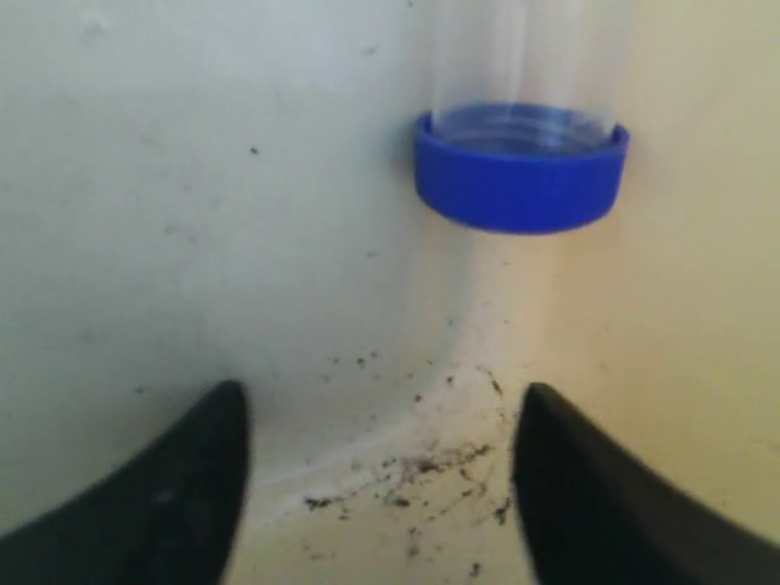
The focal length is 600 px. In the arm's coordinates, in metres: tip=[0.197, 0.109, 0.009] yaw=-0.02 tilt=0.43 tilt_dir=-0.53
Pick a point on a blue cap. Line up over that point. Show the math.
Blue cap: at (494, 191)
Going straight down, the gripper lands at: (359, 380)
Gap right in the image ≈ 0.012 m
Gap up in the image ≈ 0.053 m
Image right, in the arm's axes = (cos(yaw), sin(yaw)) = (cos(-0.02), sin(-0.02)) = (1.000, -0.020)
Image up, in the arm's axes = (-sin(yaw), cos(yaw)) = (0.020, 1.000)
Move = gap right × image right + gap up × image up = 0.012 × (1.000, -0.020) + 0.053 × (0.020, 1.000) = (0.013, 0.053) m
Target = tip + move = (0.197, 0.109) + (0.013, 0.053) = (0.210, 0.162) m
Length of the move = √(0.013² + 0.053²) = 0.055 m
Lined up before moving (within 0.02 m)? 0.055 ≥ 0.02, so no
